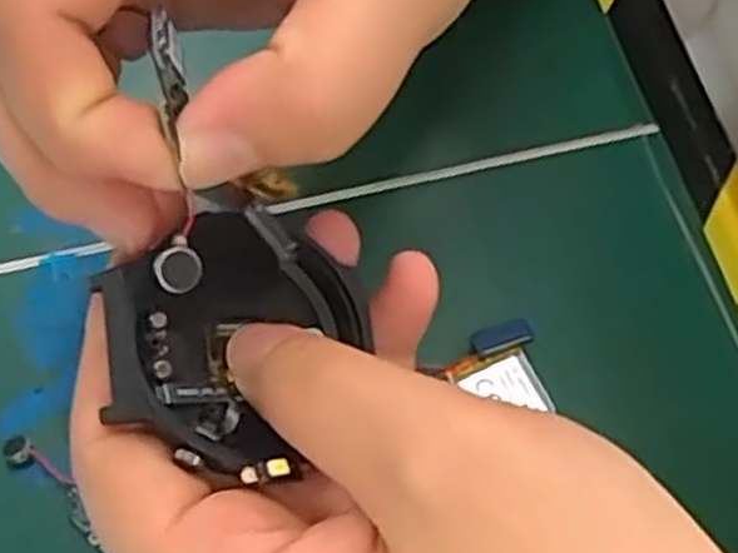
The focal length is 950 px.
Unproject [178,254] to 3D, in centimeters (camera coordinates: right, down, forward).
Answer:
(-3.3, -0.4, 16.0)

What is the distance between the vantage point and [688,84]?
307 millimetres

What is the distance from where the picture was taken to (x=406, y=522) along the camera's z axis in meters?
0.135

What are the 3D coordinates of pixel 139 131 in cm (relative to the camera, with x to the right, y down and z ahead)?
(-3.7, -2.3, 15.0)

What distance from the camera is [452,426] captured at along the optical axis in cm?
14.0

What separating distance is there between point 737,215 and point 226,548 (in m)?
0.197

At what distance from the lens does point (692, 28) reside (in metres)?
0.332

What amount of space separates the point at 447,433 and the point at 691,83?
204 millimetres

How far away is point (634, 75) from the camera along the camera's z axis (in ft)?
1.008

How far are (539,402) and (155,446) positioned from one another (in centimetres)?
12.5

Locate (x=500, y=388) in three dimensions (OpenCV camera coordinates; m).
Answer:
(0.033, 0.030, 0.258)

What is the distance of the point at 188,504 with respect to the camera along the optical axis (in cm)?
15.5

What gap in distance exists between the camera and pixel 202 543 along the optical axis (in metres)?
0.148

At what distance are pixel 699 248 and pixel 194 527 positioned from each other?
0.187 meters

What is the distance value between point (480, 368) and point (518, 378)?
10 millimetres

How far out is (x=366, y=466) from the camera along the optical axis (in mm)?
140

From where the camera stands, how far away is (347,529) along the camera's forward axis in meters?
0.149
